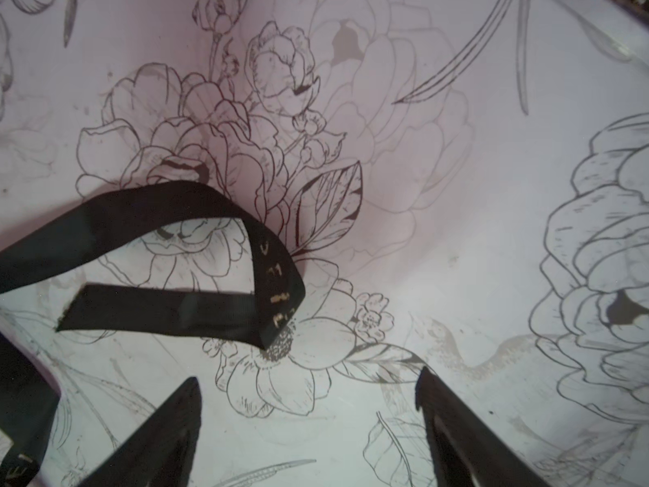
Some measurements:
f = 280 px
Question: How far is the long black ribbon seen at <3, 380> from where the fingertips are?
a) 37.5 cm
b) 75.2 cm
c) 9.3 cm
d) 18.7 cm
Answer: d) 18.7 cm

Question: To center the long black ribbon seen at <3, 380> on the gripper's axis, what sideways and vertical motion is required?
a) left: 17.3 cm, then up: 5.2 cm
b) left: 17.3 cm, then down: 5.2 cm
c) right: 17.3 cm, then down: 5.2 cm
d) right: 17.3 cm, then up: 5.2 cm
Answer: b) left: 17.3 cm, then down: 5.2 cm

